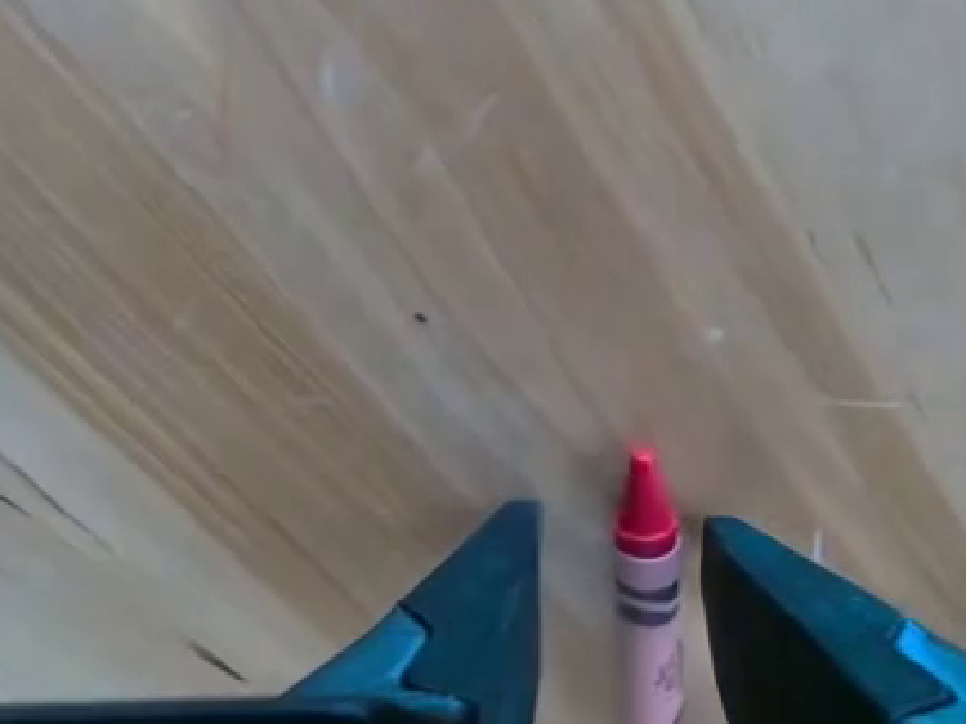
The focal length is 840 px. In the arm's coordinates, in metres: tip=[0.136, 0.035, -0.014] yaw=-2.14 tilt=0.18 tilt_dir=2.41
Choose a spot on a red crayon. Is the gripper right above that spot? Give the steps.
Red crayon: pixel (645, 526)
Spot straight below the gripper: (642, 544)
Gap right in the picture ≈ 0.000 m
Gap up in the picture ≈ 0.004 m
Picture right, in the arm's axes = (cos(yaw), sin(yaw)) = (cos(-2.14), sin(-2.14)) = (-0.539, -0.842)
Picture up, in the arm's axes = (-sin(yaw), cos(yaw)) = (0.842, -0.539)
Move = gap right × picture right + gap up × picture up = 0.000 × (-0.539, -0.842) + 0.004 × (0.842, -0.539) = (0.003, -0.002) m
New position = tip + move = (0.136, 0.035) + (0.003, -0.002) = (0.139, 0.033) m
Distance to move = √(0.003² + (-0.002)²) = 0.004 m
Lined up (within 0.02 m)? 0.004 < 0.02, so yes
